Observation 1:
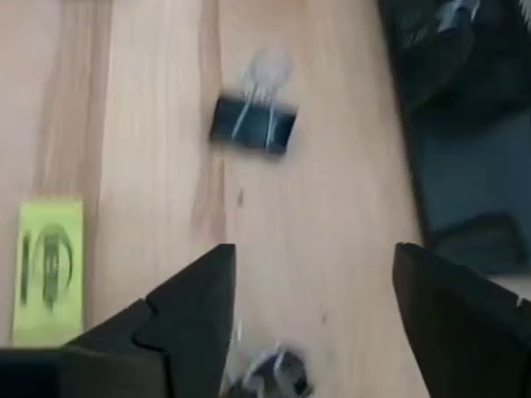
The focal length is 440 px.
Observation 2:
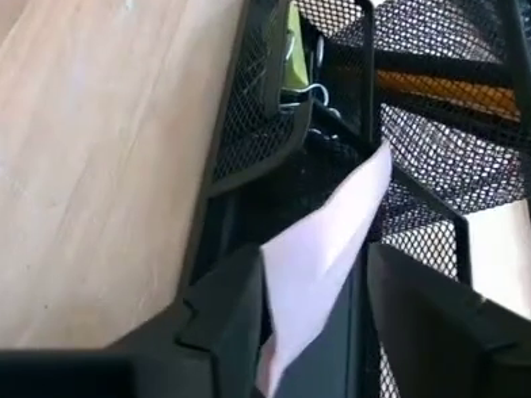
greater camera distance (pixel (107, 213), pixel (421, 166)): pixel (421, 166)
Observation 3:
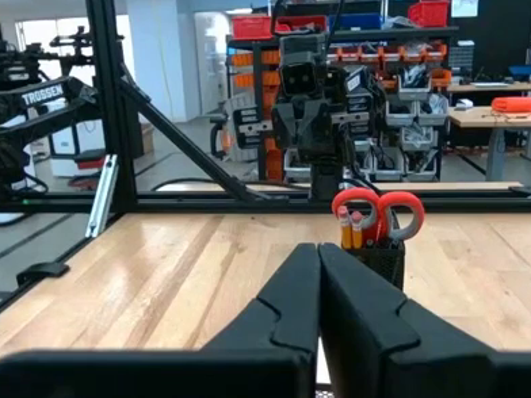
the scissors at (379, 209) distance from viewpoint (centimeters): 34.1
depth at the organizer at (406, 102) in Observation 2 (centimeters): 18.4
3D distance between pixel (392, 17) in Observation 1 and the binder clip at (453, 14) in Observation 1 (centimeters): 4.1
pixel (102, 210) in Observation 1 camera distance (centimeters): 16.0
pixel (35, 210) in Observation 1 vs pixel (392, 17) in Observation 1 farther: pixel (392, 17) in Observation 1
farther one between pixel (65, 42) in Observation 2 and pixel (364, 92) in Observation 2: pixel (364, 92) in Observation 2
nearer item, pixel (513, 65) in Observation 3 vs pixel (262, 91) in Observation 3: pixel (262, 91) in Observation 3
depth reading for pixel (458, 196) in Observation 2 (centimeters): 17.1
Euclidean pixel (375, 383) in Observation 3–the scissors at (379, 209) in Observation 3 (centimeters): 28.9
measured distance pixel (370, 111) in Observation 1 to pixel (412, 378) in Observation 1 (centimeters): 12.1
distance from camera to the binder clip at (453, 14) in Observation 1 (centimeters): 19.0
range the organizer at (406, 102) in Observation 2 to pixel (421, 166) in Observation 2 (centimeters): 2.8
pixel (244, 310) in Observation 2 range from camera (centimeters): 7.8
